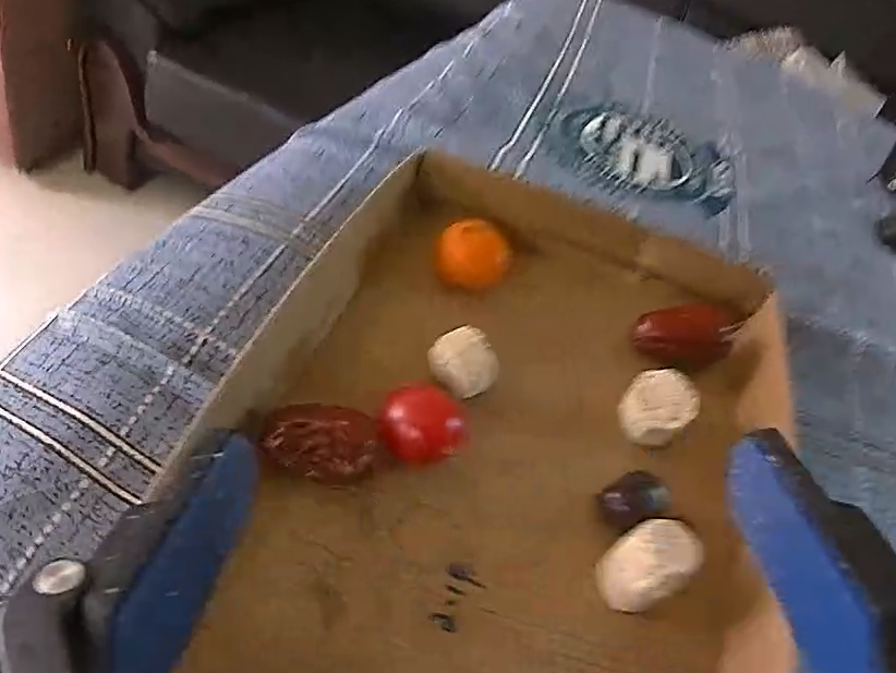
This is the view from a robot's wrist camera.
(1) Which side of the orange at (473,254), right or left as the camera sees it, would you poke so that it slides farther from the red date at (681,333)?
Solution: right
(2) Moving from the orange at (473,254) to the wrinkled date at (317,442), does the horizontal pixel coordinate increase?
Solution: no
(3) Placing a thin print of this photo face down on a lightbox and looking down through the paper, which side would the red date at (681,333) appear on: right or left?
Solution: left
(4) If a robot asked for the rightmost of the wrinkled date at (317,442) and the dark fruit at (630,497) picked the wrinkled date at (317,442), did it make a mistake?
Solution: yes
(5) In a top-bottom mirrored copy of this photo, which side shows the dark fruit at (630,497), left or right?
Solution: right
